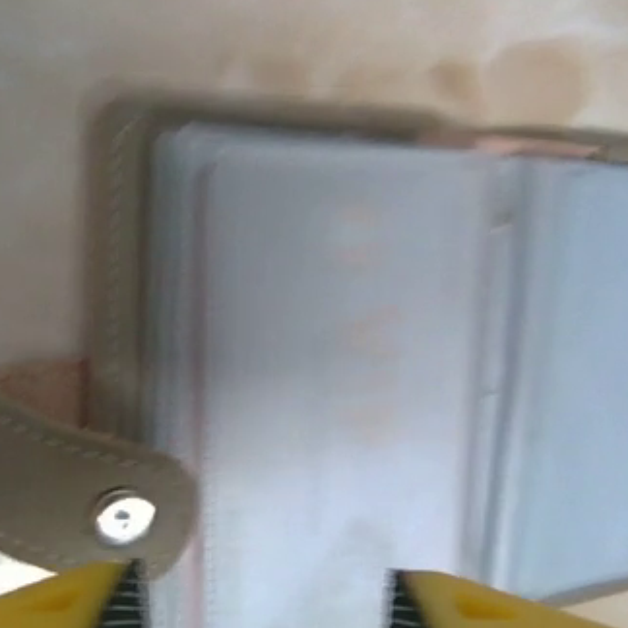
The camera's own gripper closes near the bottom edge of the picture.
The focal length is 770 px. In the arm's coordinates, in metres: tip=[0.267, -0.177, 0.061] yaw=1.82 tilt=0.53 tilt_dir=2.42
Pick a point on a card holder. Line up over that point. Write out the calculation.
Card holder: at (409, 340)
Spot straight below the gripper: (193, 525)
Offset right in the image ≈ 0.046 m
Offset up in the image ≈ 0.024 m
Image right, in the arm's axes = (cos(yaw), sin(yaw)) = (cos(1.82), sin(1.82)) = (-0.247, 0.969)
Image up, in the arm's axes = (-sin(yaw), cos(yaw)) = (-0.969, -0.247)
Move = offset right × image right + offset up × image up = 0.046 × (-0.247, 0.969) + 0.024 × (-0.969, -0.247) = (-0.035, 0.039) m
Target = tip + move = (0.267, -0.177) + (-0.035, 0.039) = (0.232, -0.138) m
Length of the move = √((-0.035)² + 0.039²) = 0.052 m
Lined up before the move (within 0.02 m)? 0.052 ≥ 0.02, so no
